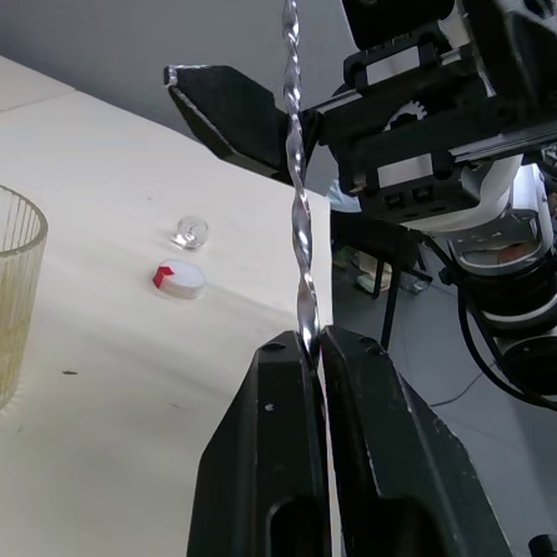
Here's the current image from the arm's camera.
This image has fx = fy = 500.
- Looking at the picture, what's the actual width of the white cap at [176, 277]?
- approx. 3.9 centimeters
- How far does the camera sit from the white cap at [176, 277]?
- approx. 38.6 centimeters
